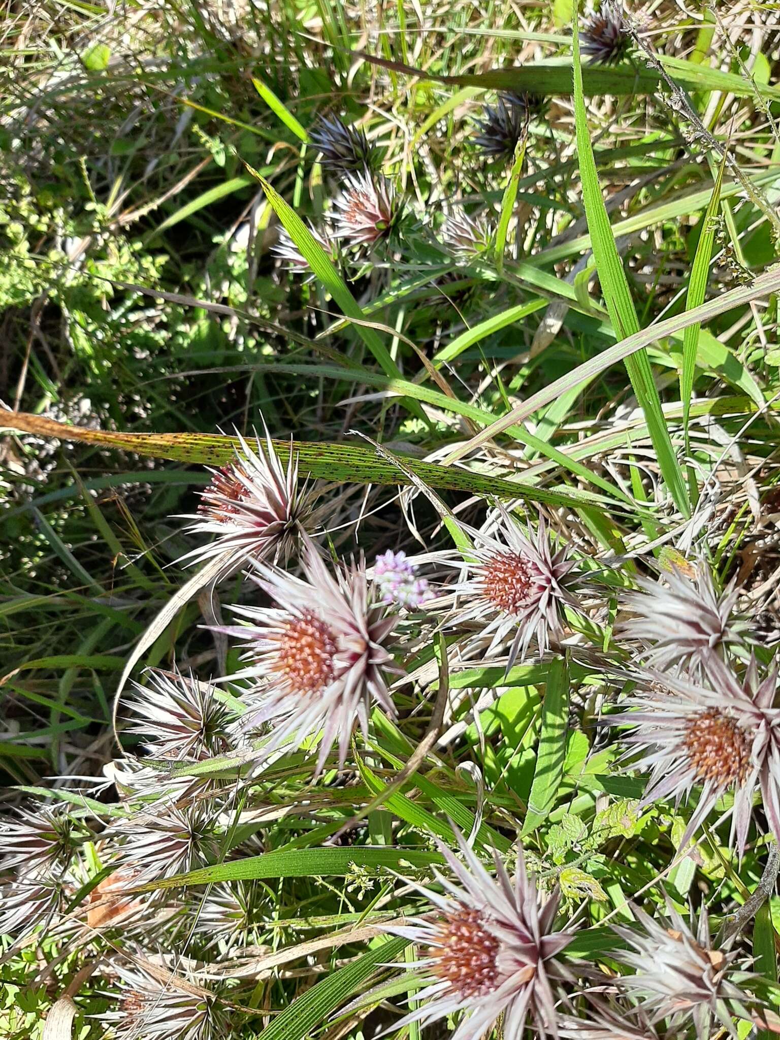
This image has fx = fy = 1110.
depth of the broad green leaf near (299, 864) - 33.2 centimetres
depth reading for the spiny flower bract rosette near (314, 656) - 28.4 centimetres
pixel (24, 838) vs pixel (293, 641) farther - pixel (24, 838)
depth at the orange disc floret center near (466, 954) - 27.4 centimetres
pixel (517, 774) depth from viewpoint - 41.0 centimetres
